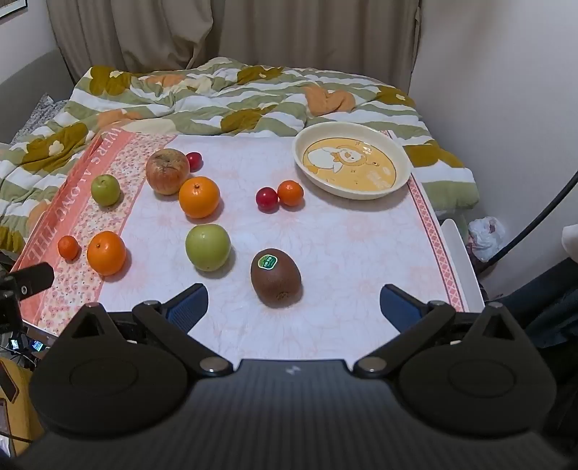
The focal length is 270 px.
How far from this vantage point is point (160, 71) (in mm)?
1217

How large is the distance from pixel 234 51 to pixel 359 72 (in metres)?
0.743

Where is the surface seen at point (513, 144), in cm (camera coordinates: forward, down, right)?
(60.6, -24.5, 69.9)

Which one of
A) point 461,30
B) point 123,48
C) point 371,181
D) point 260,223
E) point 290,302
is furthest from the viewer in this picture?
point 123,48

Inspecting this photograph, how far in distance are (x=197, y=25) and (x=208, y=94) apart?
1.464 feet

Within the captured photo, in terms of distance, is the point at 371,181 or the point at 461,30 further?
the point at 461,30

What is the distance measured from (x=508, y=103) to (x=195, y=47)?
142.9 centimetres

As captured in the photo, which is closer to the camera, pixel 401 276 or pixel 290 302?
pixel 290 302

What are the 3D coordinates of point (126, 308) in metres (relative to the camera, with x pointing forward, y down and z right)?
(0.271, 0.105, -0.201)

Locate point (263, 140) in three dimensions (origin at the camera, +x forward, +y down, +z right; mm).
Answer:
(499, -157, -52)

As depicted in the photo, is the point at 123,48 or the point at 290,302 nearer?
the point at 290,302

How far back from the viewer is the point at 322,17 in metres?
1.130

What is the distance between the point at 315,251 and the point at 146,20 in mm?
1501

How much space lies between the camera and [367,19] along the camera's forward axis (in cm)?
112.7

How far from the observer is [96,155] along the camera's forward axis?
1.486 feet

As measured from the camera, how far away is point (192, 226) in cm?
35.8

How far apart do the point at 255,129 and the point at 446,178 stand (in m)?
0.558

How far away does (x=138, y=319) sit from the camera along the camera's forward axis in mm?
73

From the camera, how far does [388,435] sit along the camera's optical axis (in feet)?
0.111

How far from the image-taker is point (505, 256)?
66.0 centimetres

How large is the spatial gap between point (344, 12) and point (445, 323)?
1562 millimetres

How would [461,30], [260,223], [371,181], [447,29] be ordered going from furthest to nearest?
1. [447,29]
2. [461,30]
3. [371,181]
4. [260,223]

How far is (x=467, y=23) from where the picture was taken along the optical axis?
0.665 m
